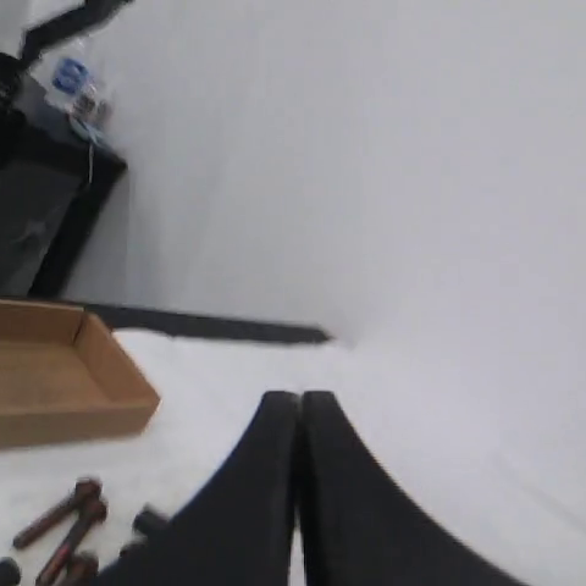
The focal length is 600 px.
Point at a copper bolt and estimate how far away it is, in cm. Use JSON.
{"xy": [87, 488], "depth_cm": 42.0}
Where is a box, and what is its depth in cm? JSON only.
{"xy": [20, 372], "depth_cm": 52.3}
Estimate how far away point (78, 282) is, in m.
1.573
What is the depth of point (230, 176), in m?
1.214
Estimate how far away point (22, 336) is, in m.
0.570
